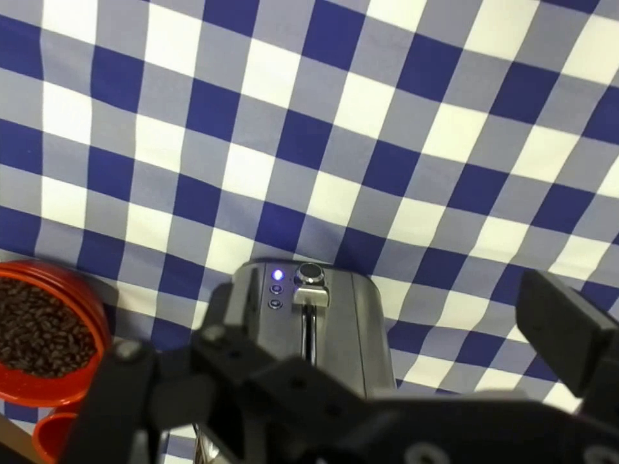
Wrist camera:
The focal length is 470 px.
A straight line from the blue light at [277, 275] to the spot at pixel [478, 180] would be 19.7 centimetres long.
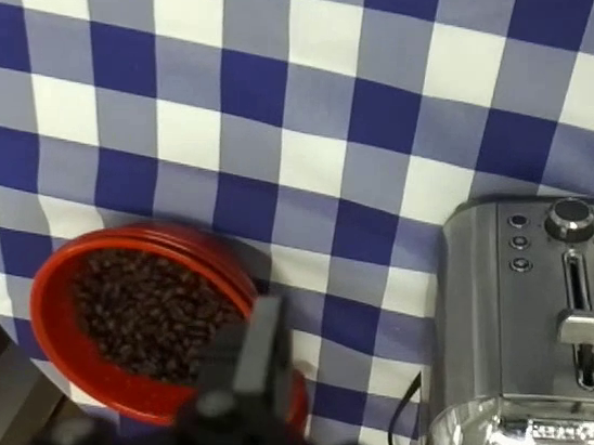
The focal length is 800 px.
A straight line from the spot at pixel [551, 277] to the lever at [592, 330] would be 6.2 centimetres long.
